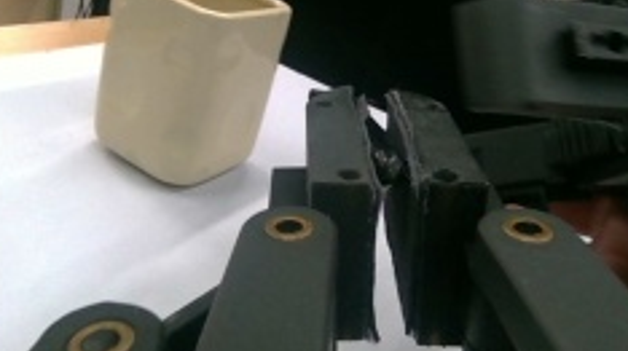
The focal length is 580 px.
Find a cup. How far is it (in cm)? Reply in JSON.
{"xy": [189, 76], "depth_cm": 30.5}
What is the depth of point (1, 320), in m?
0.224
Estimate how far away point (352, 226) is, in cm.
8.2
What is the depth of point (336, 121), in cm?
10.3
